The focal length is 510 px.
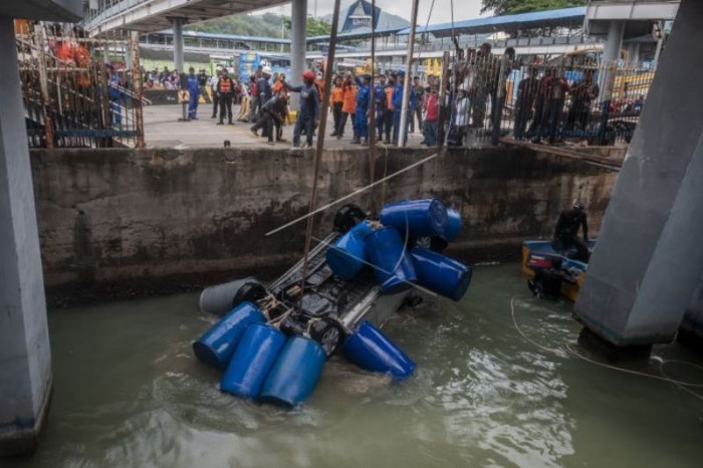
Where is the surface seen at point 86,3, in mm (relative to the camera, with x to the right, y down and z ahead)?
(-18944, -16462, 36500)

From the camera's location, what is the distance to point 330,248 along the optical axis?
723cm

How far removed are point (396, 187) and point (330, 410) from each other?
5.27m

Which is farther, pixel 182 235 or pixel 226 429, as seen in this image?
pixel 182 235

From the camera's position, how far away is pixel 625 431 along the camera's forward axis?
591 cm

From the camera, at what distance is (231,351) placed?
6.28 metres

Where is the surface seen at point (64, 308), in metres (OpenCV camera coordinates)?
(-4.49, 1.17, 7.99)

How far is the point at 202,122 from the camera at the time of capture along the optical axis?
16641mm

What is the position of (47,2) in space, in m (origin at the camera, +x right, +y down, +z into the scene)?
(-2.26, -1.73, 3.80)

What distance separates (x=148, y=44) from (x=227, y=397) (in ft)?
182

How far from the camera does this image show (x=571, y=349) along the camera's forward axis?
301 inches

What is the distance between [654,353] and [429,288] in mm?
3497

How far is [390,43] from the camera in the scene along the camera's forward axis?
54.2 metres

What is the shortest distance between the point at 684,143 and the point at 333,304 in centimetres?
490

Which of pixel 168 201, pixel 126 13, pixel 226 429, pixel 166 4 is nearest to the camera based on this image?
pixel 226 429

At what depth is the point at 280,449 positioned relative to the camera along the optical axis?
5.29 m

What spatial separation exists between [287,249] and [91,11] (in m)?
43.0

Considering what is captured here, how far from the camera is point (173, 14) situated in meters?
24.4

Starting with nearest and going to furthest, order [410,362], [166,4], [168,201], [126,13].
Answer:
[410,362] < [168,201] < [166,4] < [126,13]

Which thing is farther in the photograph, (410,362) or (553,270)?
(553,270)

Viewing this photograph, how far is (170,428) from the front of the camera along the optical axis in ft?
18.2

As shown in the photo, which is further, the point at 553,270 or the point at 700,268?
the point at 553,270

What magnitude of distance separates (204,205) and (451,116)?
5.53 metres
